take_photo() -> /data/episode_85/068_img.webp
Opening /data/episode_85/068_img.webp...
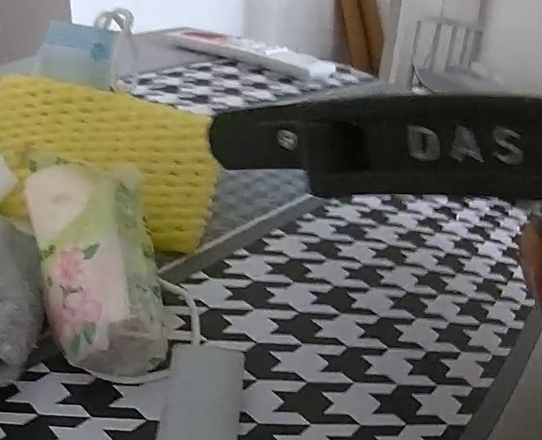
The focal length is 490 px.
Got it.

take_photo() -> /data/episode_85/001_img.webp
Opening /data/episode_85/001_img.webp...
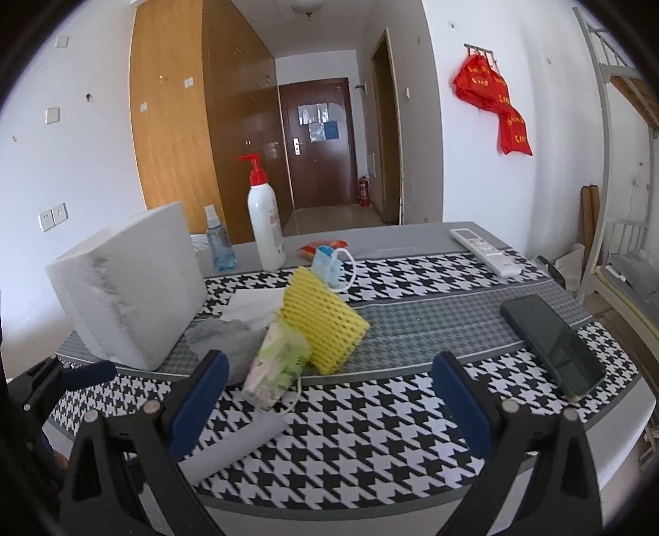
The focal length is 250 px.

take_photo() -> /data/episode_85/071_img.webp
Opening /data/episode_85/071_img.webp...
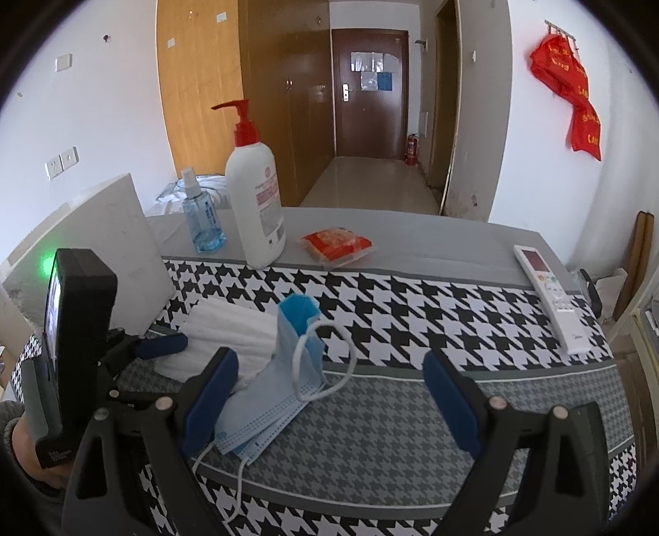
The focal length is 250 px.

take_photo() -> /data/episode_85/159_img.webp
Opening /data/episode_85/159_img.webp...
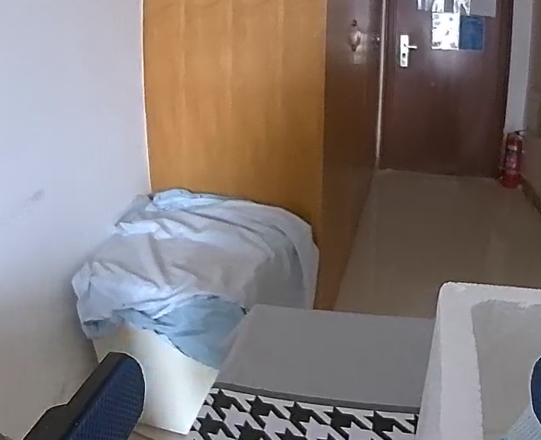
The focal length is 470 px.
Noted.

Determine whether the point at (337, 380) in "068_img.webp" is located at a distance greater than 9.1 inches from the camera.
Nope.
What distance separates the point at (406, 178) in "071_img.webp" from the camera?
About 105.9 inches.
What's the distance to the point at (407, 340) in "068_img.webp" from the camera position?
Around 7.1 inches.
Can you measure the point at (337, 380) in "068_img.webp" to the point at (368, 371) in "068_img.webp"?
~0.5 inches
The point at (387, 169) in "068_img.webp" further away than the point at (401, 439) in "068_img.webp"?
Nope.
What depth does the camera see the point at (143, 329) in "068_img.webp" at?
Maybe 5.2 inches.
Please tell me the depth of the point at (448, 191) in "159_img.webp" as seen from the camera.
The point at (448, 191) in "159_img.webp" sits about 130.1 inches away.
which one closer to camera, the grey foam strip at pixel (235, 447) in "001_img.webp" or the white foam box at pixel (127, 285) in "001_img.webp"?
The grey foam strip is closer to the camera.
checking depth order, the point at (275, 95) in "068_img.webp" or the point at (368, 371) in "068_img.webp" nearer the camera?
The point at (368, 371) in "068_img.webp", by the look of it.
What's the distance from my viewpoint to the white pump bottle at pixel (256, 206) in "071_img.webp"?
The depth is 9.9 inches.
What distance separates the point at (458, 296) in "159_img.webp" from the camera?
Its depth is about 10.1 inches.
